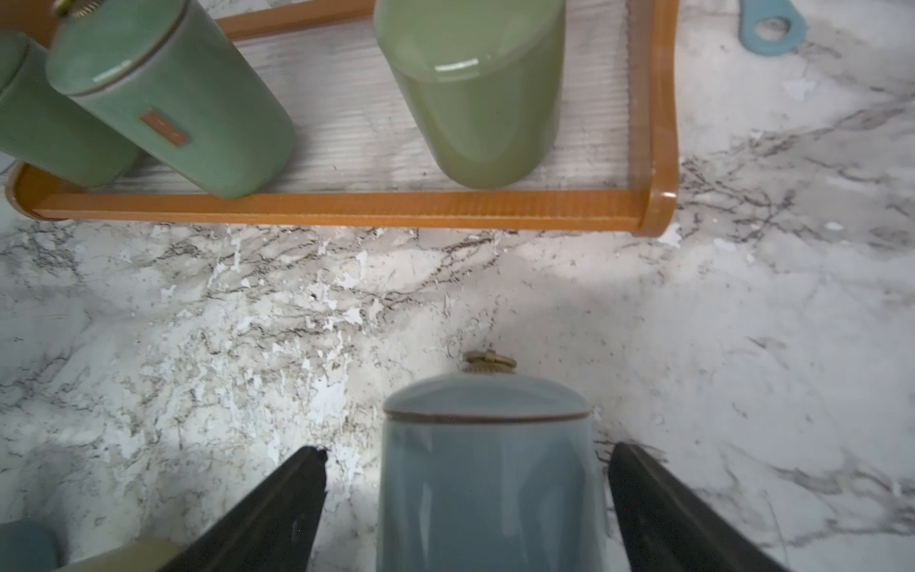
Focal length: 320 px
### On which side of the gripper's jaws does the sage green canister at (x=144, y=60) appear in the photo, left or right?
Left

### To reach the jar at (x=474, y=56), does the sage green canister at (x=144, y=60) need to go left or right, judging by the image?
Right

